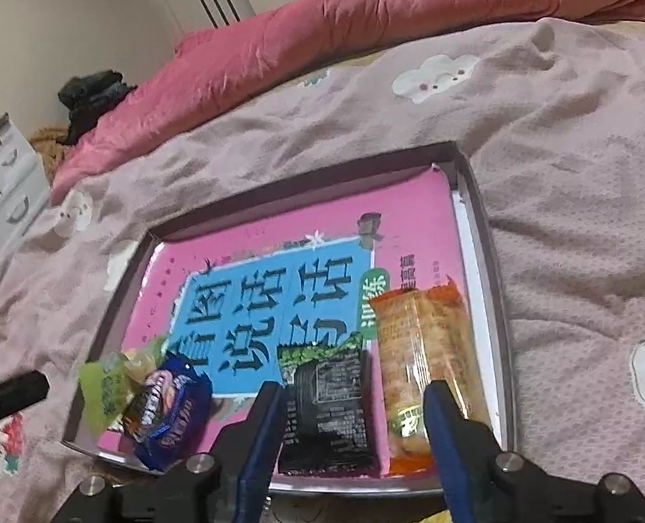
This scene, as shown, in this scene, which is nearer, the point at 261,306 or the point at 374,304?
the point at 374,304

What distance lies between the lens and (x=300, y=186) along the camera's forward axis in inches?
12.03

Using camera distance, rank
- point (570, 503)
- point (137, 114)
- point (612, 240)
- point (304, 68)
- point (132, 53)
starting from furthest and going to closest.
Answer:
point (132, 53) → point (137, 114) → point (304, 68) → point (612, 240) → point (570, 503)

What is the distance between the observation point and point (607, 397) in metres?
0.130

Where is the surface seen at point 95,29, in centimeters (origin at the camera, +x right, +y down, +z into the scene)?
(-166.3, -169.6, 195.5)

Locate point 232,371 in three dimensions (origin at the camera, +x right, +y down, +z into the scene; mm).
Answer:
(-60, 70, 232)

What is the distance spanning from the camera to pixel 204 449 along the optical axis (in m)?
0.199

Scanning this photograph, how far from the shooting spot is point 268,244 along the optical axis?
0.994ft

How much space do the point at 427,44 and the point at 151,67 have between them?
2.961m

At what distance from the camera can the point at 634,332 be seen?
0.146 metres

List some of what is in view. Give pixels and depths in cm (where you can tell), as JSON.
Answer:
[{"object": "blue packet", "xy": [166, 411], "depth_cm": 19.8}, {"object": "shallow tray", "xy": [491, 289]}, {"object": "orange packet", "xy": [423, 356], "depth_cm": 15.9}, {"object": "black packet", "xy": [328, 417], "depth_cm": 16.2}]

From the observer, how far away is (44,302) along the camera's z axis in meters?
0.386

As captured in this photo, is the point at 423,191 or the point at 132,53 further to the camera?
the point at 132,53

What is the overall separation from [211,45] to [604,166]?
0.859 metres

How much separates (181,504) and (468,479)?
0.061 meters

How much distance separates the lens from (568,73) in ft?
0.947

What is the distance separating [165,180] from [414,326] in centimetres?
38.4

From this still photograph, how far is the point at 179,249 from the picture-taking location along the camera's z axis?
0.353m
